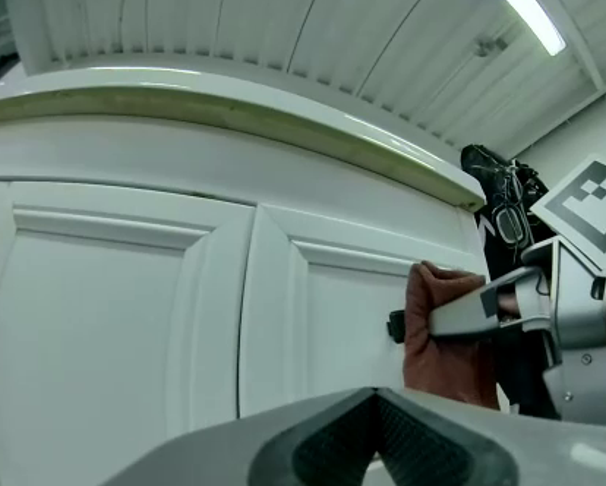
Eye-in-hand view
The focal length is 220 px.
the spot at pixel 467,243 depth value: 0.275 m
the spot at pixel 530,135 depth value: 1.539 m
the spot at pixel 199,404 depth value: 0.131 m
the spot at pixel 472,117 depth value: 1.787 m
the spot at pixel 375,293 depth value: 0.203 m
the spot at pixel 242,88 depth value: 0.233 m
